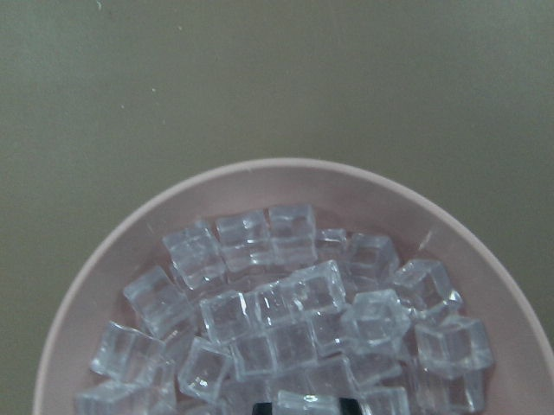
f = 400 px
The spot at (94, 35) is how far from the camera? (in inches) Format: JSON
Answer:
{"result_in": 11.9}
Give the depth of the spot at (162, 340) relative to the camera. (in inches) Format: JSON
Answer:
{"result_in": 7.7}
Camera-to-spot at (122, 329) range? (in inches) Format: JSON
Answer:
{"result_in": 7.4}
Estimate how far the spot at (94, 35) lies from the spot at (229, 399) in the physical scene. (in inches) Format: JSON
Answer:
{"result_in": 10.7}
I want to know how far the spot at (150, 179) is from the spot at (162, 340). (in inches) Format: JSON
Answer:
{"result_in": 4.8}
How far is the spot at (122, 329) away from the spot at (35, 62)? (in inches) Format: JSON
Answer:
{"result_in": 9.1}
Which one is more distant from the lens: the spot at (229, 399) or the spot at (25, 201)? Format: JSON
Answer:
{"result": "spot at (25, 201)"}
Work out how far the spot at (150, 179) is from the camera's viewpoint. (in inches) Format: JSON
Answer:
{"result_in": 10.9}
